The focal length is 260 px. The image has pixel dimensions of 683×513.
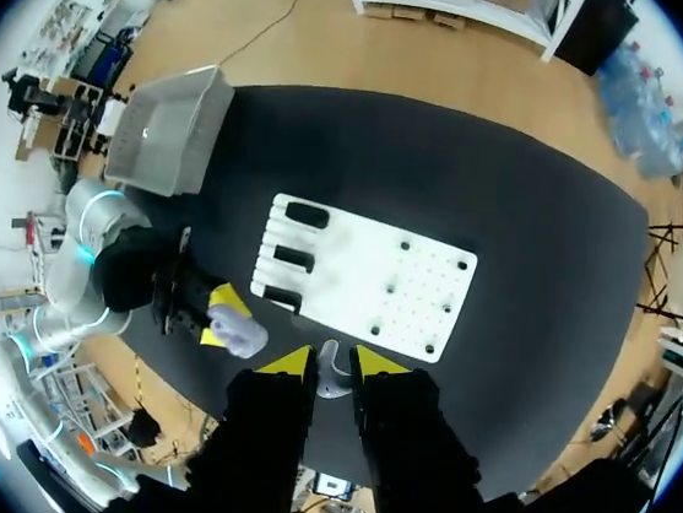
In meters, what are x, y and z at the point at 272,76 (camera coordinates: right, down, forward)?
(-0.390, -1.014, 1.172)

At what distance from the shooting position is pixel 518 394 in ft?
0.971

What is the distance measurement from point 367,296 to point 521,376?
27.9cm

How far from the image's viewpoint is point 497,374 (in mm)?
306

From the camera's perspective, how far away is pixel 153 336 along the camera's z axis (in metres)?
0.465

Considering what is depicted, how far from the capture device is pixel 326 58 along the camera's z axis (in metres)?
1.097

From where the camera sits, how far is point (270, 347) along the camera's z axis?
1.278 ft

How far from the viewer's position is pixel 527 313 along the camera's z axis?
29.3 cm

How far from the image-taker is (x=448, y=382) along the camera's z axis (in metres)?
0.325

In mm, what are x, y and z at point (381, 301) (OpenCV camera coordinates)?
(53, 59, 338)

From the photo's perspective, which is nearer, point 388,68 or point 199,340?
point 199,340

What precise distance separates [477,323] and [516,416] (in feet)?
0.671

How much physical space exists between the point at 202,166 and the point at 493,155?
1.550ft

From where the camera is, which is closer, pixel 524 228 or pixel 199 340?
pixel 199 340

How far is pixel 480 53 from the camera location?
90.3 cm

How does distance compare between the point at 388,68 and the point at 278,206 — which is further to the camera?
the point at 388,68

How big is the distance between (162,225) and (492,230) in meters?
0.590
